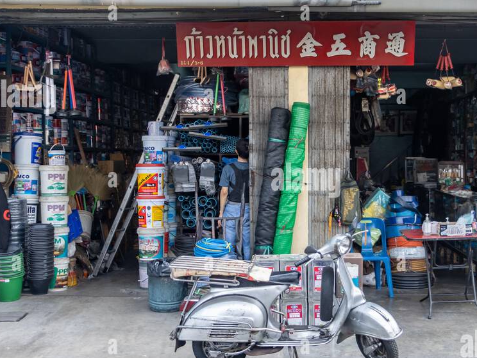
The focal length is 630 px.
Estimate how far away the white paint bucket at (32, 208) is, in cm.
882.8
